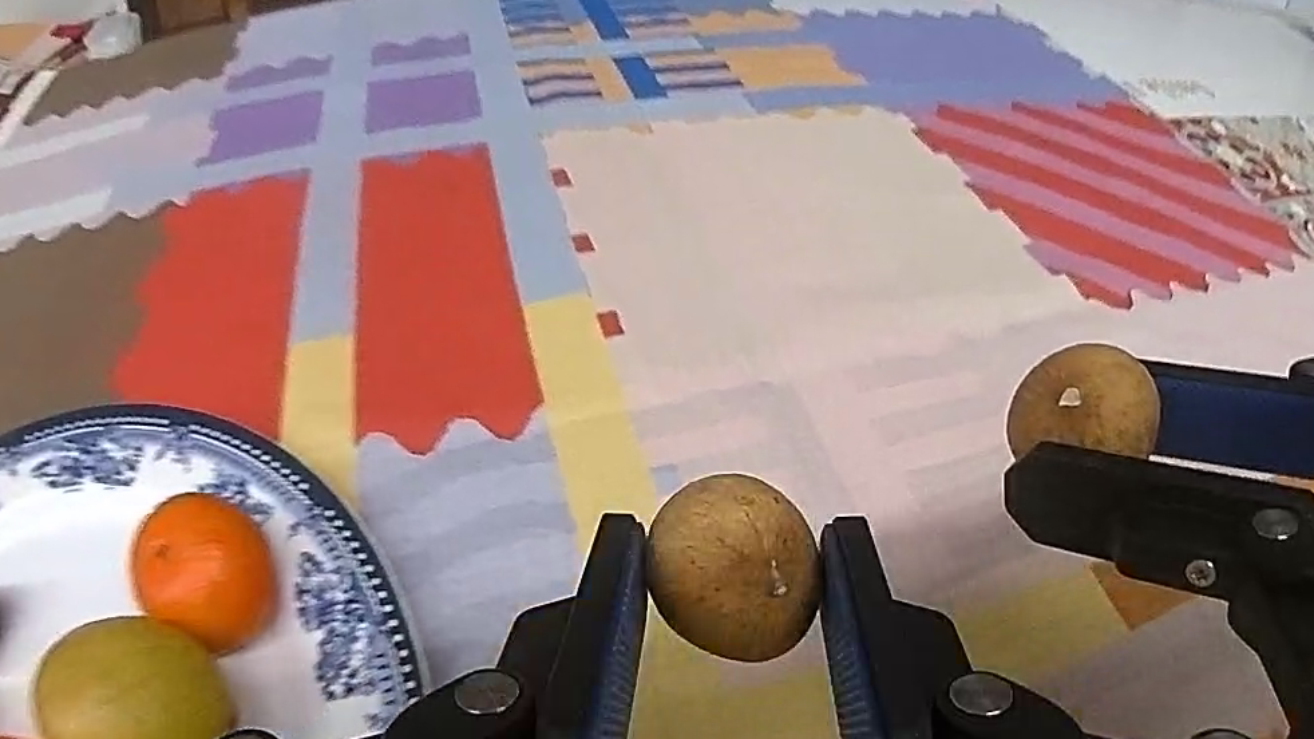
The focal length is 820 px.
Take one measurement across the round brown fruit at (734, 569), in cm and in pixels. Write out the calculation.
Actual span ≈ 2.8 cm
Endpoints: (734, 474), (734, 662)
Span in the image = 662 - 474 = 188 px
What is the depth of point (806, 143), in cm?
39.0
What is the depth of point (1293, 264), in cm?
36.4
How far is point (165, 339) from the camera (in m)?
0.252
